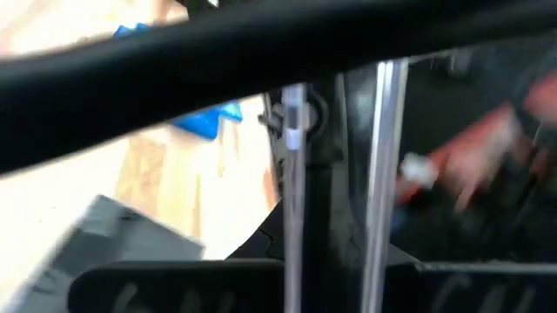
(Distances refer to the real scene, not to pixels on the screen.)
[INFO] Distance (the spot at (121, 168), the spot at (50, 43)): 196 millimetres.
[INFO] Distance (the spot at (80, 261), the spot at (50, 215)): 50 millimetres.
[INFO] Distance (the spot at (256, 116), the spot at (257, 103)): 52 millimetres.
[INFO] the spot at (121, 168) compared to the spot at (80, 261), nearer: The spot at (80, 261).
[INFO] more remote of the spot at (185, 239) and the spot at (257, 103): The spot at (257, 103).
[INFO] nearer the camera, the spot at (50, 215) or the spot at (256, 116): The spot at (50, 215).
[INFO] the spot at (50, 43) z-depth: 351 millimetres.
